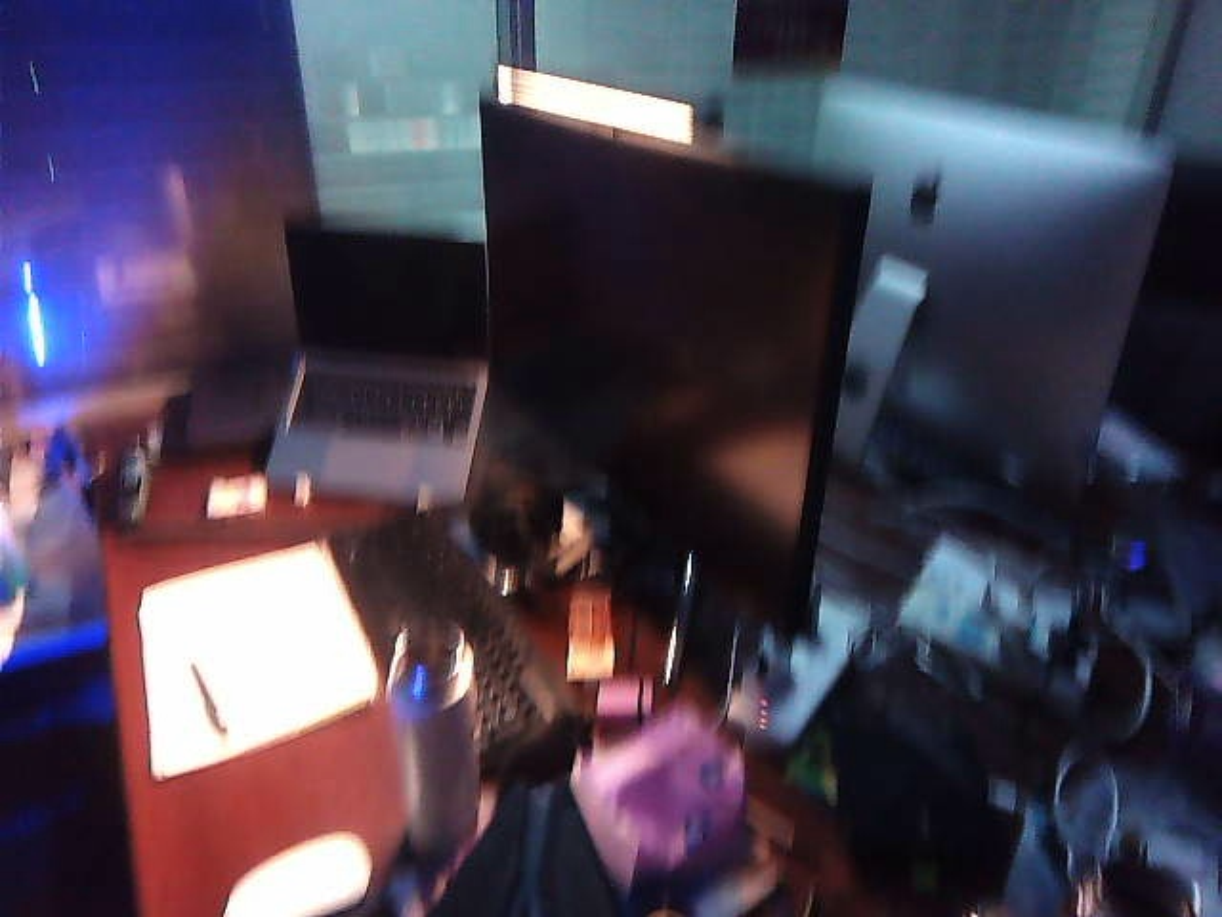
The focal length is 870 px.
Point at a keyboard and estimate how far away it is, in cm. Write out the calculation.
Location: (413, 409)
Endpoints: (298, 397), (471, 412)
Apparent size = sqrt((471 - 298)**2 + (412 - 397)**2) = 174 px
Actual size ~ 27.4 cm
Depth = focal length * actual size / apparent size = 870 * 27.4 / 174 = 137.0 cm
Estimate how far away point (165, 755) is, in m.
0.852
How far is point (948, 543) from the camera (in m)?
1.186
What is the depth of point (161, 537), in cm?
118.5
